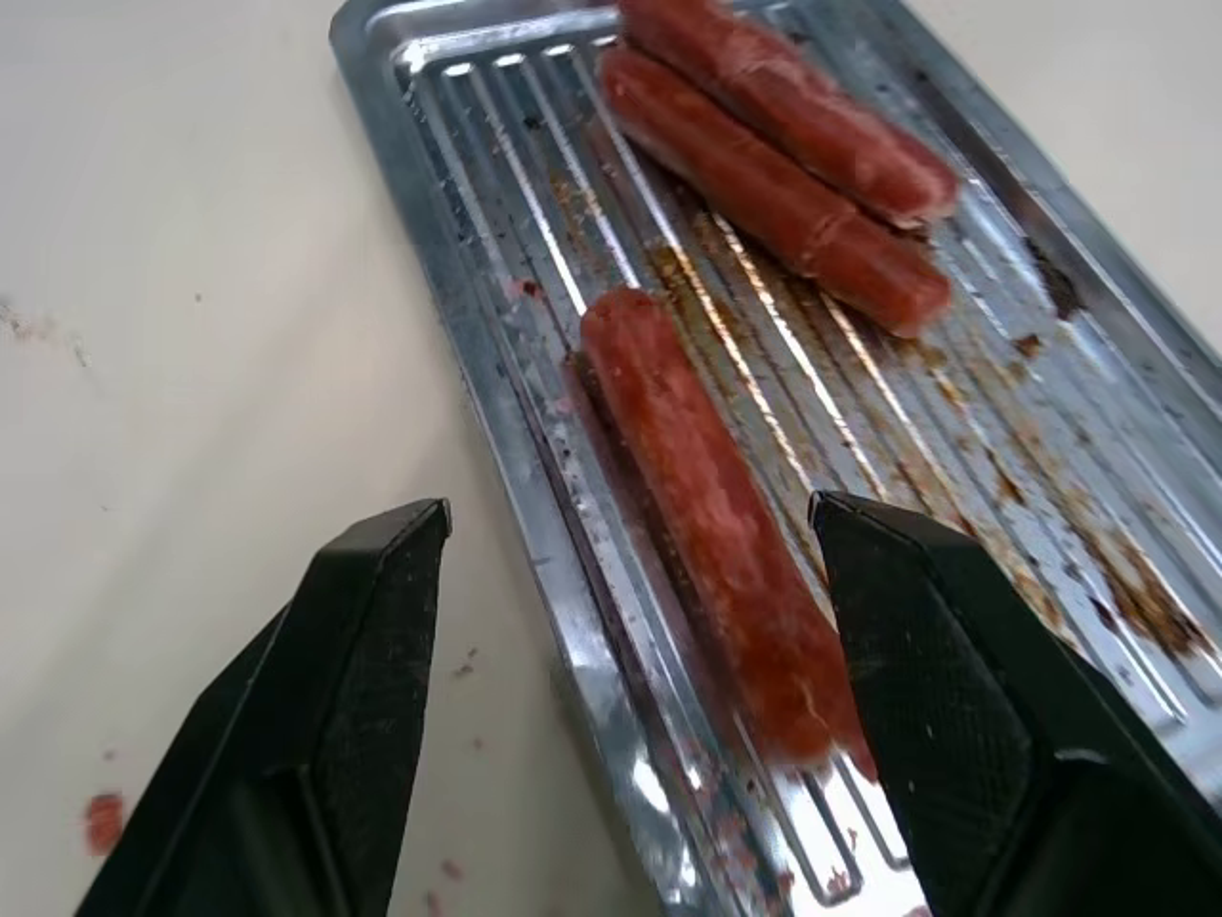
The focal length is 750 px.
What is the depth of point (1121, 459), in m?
0.161
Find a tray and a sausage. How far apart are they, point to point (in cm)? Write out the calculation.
Tray: pixel (1045, 421), depth ≈ 16.5 cm
Sausage: pixel (821, 237), depth ≈ 16.5 cm
Difference across the image ≈ 6.4 cm
Depth difference = 16.5 - 16.5 = 0.0 cm
Total distance = sqrt(difference across the image^2 + depth difference^2) = sqrt(6.4^2 + 0.0^2) = 6.4 cm
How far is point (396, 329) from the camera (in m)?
0.169
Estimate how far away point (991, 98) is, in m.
0.196
